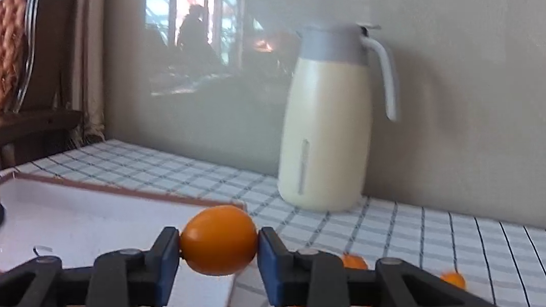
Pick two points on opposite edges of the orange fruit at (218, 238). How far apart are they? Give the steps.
Physical size: about 2.5 cm
Edge pixels: (218, 206), (218, 275)
Apparent size = 275 - 206 = 69 px
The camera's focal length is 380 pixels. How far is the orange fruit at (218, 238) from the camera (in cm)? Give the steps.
Distance from the camera = focal length * physical size / apparent size = 380 * 2.5 / 69 = 13.8 cm
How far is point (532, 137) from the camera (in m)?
0.471
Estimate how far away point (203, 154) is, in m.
0.793
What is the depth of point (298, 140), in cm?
53.5
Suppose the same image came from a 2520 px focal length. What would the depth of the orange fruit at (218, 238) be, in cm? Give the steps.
Distance from the camera = focal length * physical size / apparent size = 2520 * 2.5 / 69 = 91.3 cm
